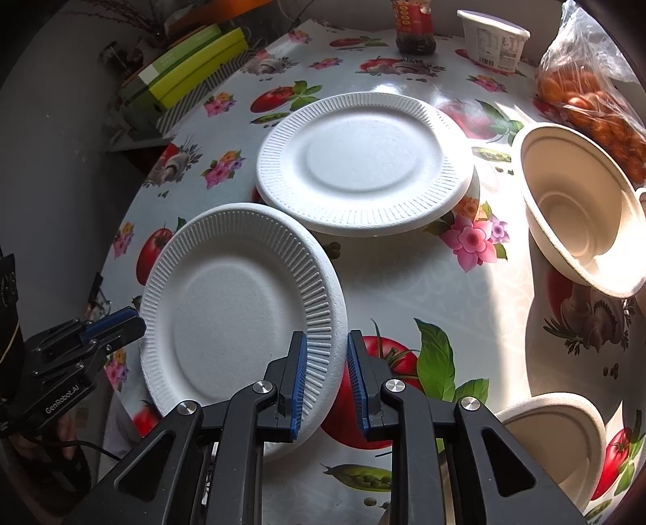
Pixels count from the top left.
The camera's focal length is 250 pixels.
Determine whether pixel (343, 127) or pixel (246, 248) is closer to the camera.
=> pixel (246, 248)
Quick one: depth of the white ribbed foam plate located at (238, 307)? Give it in m. Leave out the unit.
=> 0.156
Need depth of pixel (493, 316) from the camera. Give it in m. Leave out the unit.
=> 0.121
Find the distance between pixel (328, 445) and the camera. Give it in m. Leave out the unit.
=> 0.121
